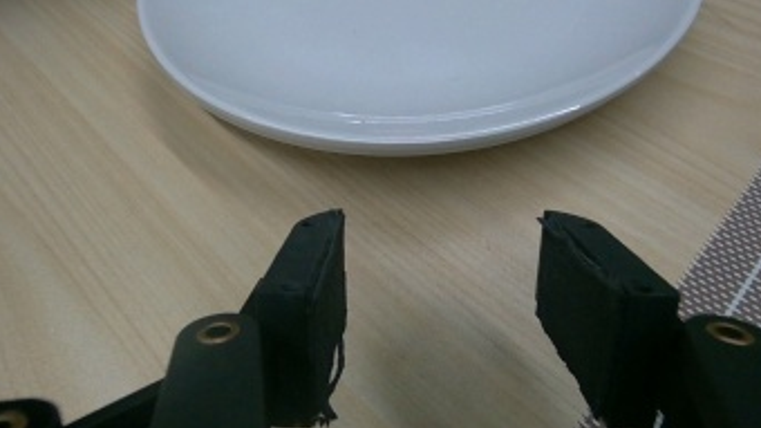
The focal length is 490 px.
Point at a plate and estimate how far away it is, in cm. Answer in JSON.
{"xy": [363, 50], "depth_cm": 18.1}
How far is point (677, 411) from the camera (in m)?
0.07
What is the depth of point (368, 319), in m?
0.13
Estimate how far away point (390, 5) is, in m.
0.20
